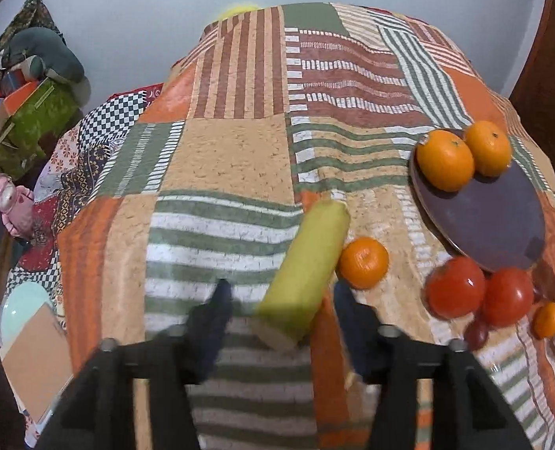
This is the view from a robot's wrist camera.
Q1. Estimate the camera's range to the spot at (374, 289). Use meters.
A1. 0.167 meters.

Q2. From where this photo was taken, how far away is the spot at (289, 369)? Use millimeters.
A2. 129 millimeters.

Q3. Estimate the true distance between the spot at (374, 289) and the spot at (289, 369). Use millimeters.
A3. 85 millimeters.

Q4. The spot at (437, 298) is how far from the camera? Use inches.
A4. 5.3 inches.

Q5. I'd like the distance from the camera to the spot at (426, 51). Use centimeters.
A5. 32.3 centimeters.

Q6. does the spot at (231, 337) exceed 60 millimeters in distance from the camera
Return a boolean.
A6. True

